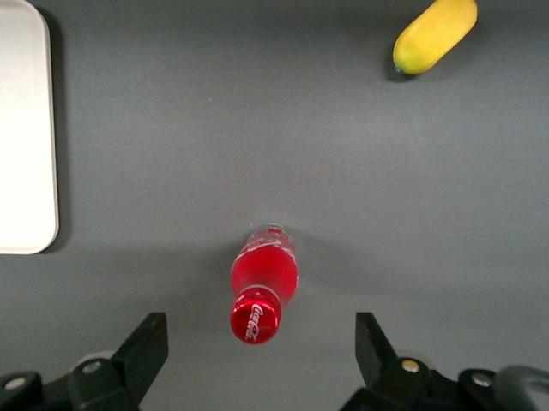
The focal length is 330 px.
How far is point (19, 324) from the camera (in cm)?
37.5
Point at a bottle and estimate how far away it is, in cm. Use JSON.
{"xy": [261, 283], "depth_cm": 19.5}
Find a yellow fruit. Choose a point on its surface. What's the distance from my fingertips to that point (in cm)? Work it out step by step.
Where the fingertips would meet: pixel (257, 319), depth ≈ 15.5 cm
Yellow fruit: pixel (435, 35), depth ≈ 29.2 cm
Ahead = object depth - fingertip depth = 29.2 - 15.5 = 13.7 cm
Right of the fingertips ≈ 15.0 cm
Down from the fingertips ≈ -20.6 cm
Straight-line distance = √(ahead² + right² + down²) = √(13.7² + 15.0² + (-20.6)²) = 28.9 cm
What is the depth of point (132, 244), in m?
0.364
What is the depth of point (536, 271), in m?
0.359
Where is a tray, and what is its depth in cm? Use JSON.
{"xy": [27, 128], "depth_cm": 35.2}
